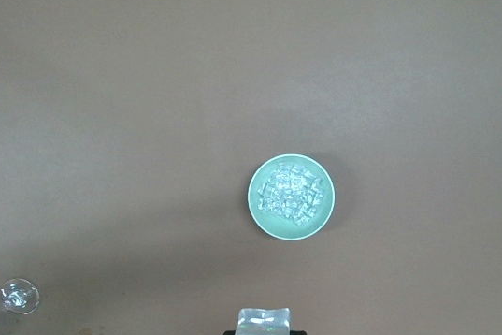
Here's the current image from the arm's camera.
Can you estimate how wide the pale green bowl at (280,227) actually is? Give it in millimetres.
about 135 mm
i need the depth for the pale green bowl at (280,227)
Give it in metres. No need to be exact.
about 0.59 m
